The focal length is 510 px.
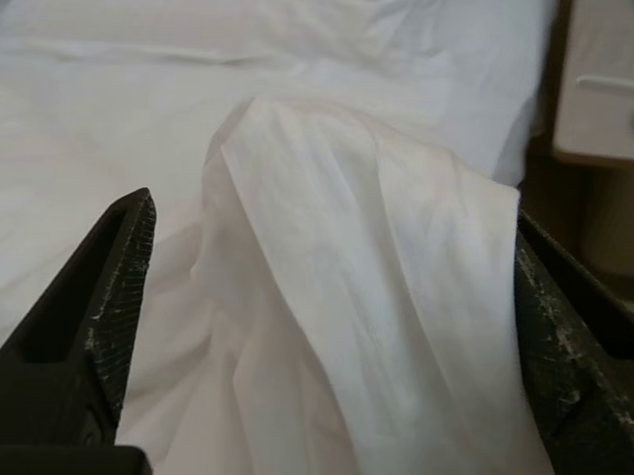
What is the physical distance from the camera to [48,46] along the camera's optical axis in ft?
2.661

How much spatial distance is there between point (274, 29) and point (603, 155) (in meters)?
0.446

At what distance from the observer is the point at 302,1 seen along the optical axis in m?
0.655

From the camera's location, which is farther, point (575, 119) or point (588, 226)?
point (588, 226)

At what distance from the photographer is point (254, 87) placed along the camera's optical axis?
0.692m

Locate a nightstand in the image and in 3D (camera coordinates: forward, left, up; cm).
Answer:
(618, 87), at (69.3, -39.7, 19.9)

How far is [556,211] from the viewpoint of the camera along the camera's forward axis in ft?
3.998

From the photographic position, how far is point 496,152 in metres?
0.610

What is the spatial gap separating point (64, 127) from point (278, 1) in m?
0.357

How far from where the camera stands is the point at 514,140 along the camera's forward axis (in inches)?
25.82

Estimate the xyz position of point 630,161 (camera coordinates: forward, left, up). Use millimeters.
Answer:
(628, -372, 91)

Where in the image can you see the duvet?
(352, 274)

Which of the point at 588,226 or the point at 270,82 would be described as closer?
the point at 270,82

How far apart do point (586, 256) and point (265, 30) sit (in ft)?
2.482

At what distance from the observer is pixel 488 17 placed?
718mm

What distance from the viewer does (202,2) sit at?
0.713 metres

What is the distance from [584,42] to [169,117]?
608mm

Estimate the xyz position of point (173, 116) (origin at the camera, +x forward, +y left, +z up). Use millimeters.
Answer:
(688, 202, 169)
